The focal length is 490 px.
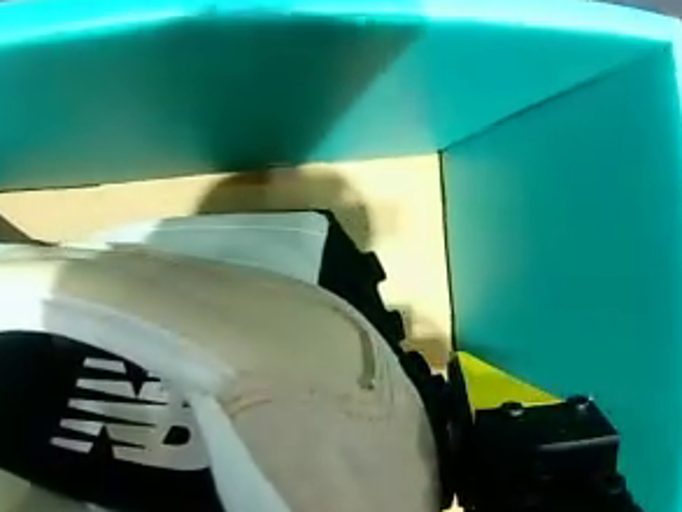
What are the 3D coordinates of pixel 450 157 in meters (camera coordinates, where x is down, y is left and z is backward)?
(-0.040, -0.044, -0.194)

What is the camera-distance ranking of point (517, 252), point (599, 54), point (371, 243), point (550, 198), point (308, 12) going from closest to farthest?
point (308, 12) < point (599, 54) < point (550, 198) < point (517, 252) < point (371, 243)

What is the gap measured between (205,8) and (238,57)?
16 mm

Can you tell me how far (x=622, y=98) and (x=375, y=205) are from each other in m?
0.12

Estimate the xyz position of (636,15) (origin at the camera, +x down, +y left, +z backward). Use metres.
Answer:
(-0.045, -0.056, -0.074)

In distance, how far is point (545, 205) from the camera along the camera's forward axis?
0.434 ft

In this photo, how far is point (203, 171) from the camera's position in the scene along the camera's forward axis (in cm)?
18.4

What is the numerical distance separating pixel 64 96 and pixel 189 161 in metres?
0.08

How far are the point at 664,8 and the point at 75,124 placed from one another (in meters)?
0.34

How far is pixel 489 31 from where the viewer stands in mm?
72

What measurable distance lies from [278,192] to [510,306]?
0.10 m

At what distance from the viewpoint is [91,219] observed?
183 mm

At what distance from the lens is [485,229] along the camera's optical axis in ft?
0.57

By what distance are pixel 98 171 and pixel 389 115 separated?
10.2cm

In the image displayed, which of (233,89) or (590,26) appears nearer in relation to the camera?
(590,26)

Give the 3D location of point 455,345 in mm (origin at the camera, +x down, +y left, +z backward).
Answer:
(41, -50, -216)

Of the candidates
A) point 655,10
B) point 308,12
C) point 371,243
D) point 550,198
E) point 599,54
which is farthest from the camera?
point 655,10

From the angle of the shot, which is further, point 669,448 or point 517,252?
point 517,252

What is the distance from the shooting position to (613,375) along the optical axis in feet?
0.36

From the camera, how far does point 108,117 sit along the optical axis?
3.88 inches

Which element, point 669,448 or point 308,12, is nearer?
point 308,12

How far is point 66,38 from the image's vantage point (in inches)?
2.30

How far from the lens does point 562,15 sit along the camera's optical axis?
0.07 meters
